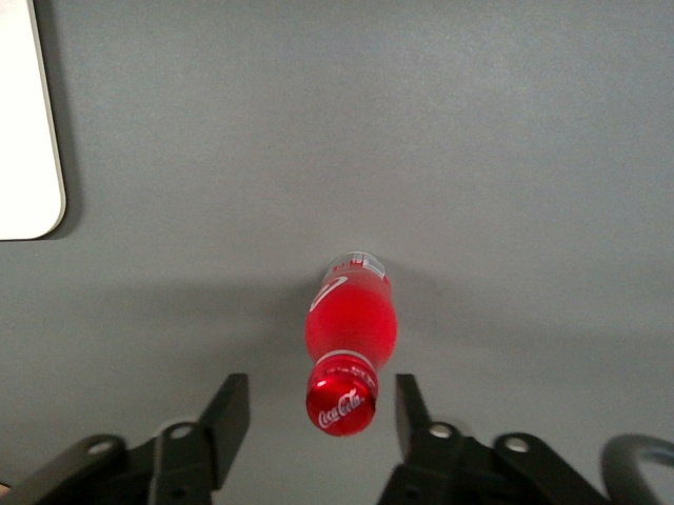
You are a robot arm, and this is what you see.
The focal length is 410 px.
camera to point x=395, y=156 distance pls
~31.3 centimeters
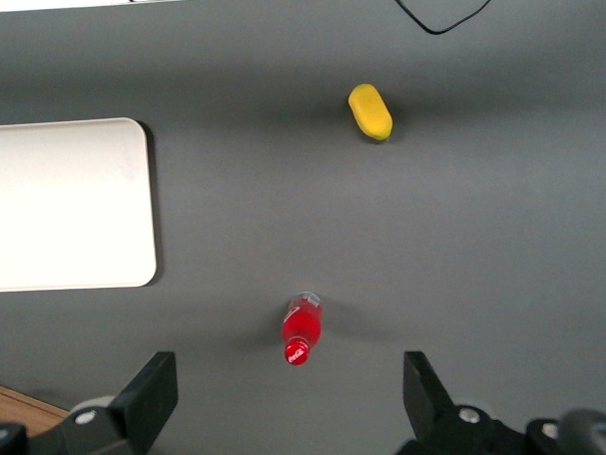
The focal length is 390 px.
camera to point x=346, y=216 distance pls
~60.4 centimeters
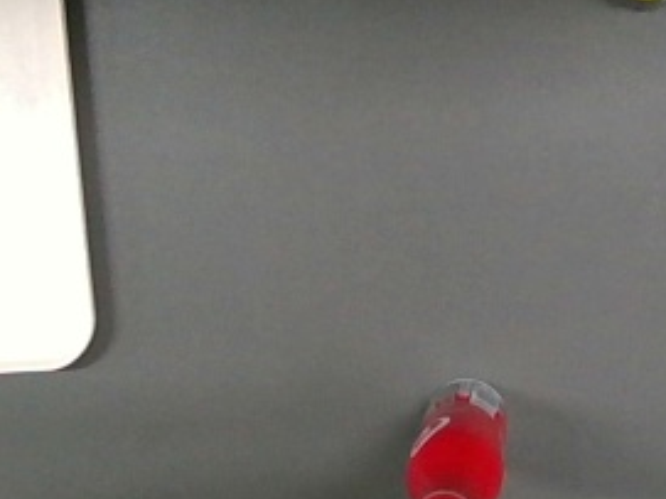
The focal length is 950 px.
camera to point x=52, y=143 distance pls
~63.7 centimeters
